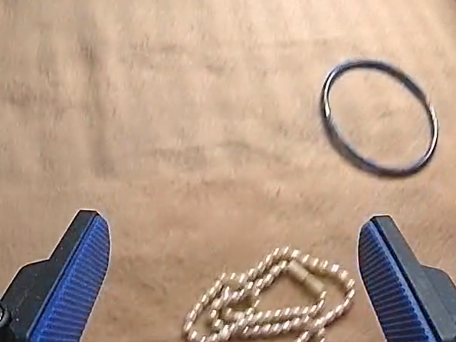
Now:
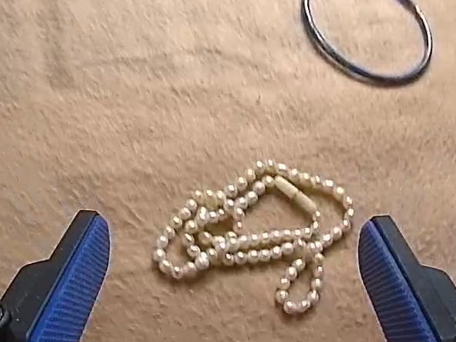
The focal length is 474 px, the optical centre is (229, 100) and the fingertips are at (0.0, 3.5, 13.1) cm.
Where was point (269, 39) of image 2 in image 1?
[290, 133]
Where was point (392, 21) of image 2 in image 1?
[402, 113]
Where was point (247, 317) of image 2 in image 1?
out of view
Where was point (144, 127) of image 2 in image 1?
[178, 215]
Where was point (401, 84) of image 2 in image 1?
[405, 175]
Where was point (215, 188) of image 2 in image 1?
[238, 271]
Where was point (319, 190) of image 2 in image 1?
[326, 273]
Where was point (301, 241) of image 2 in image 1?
[308, 317]
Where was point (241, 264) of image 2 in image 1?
[257, 336]
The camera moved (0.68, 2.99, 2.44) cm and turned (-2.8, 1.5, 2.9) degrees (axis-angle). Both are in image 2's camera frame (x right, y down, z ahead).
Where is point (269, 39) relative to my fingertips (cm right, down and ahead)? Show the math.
Match in image 1: (290, 133)
Lens distortion: small
With the camera's turn undone = (290, 133) rotated by (2.8, -1.5, -2.9) degrees = (278, 107)
Disparity in y = 107 − 39 = 68 px
Pixels from centre = 107 − 100 = 7 px
Depth = (focal length × move down − pixels from centre × move ahead) / disparity = (474 × 2.99 − 7 × 2.44) / 68 = (1417.26 − 17.08) / 68 = 1400.18 / 68 = 20.6 cm
Right of the camera = (x − centre x) × depth / focal length = (269 − 229) × 20.6 / 474 = 1.7 cm
Down from the camera = (y − centre y) × depth / focal length = (39 − 100) × 20.6 / 474 = -2.7 cm
From the fingertips = (right, down, depth) − fingertips = (1.7, -2.7, 20.6) − (0.0, 3.5, 13.1) = (1.7, -6.2, 7.5) cm
If I closed now, would that point be between the fingertips? no
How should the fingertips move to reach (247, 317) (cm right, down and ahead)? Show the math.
Match in image 1: out of view, so can't triangulate
Depth by eye ≈ 14.5 cm
Right of the camera ≈ 0.6 cm
Down from the camera ≈ 7.2 cm
From the fingertips = (right, down, depth) − fingertips = (0.6, 7.2, 14.5) − (0.0, 3.5, 13.1) = (0.6, 3.7, 1.4) cm
If I closed now, would that point be between the fingertips? no
